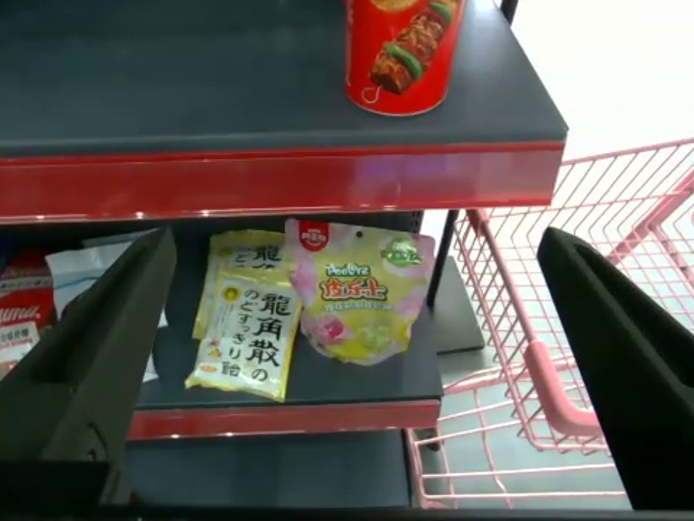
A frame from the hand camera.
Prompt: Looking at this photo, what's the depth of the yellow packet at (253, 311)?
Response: 0.654 metres.

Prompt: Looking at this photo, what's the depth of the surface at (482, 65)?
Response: 0.329 metres.

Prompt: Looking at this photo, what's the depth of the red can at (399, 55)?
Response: 0.260 metres.

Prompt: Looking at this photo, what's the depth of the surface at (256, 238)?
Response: 0.748 metres.

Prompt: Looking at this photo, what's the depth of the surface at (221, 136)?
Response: 0.274 metres.

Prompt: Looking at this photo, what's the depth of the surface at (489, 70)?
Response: 0.325 metres.

